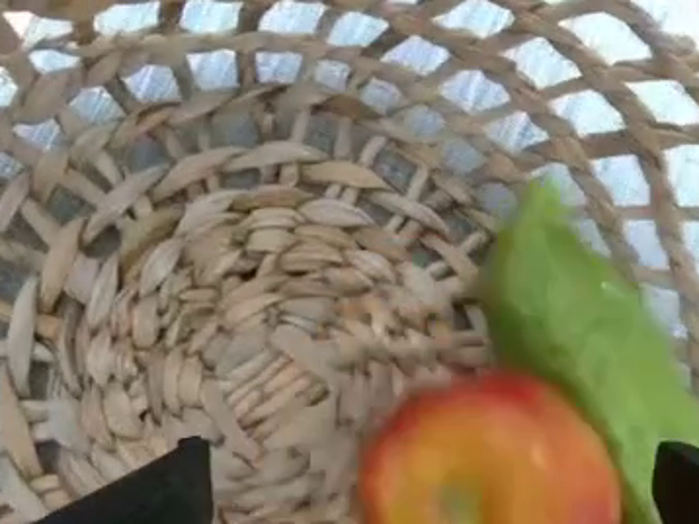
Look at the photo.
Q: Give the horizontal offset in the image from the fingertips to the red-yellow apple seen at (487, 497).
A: 1.5 cm right
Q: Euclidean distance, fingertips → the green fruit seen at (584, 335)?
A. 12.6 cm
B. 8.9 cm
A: B. 8.9 cm
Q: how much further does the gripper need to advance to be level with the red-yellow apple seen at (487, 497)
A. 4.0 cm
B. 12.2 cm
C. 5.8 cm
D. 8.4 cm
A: A. 4.0 cm
